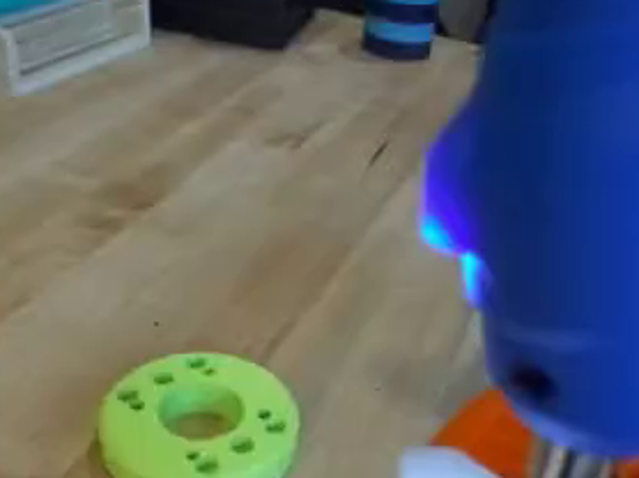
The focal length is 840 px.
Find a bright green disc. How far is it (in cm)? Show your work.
Pixel: (198, 414)
Endpoints: (99, 433), (297, 433)
Span in the image = 297 - 99 = 198 px
True span ~ 8.5 cm
Distance from the camera = focal length * true span / span in the image = 840 * 8.5 / 198 = 36.1 cm
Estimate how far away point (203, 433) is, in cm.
39.0
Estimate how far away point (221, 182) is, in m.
0.60
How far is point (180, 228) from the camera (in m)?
0.54
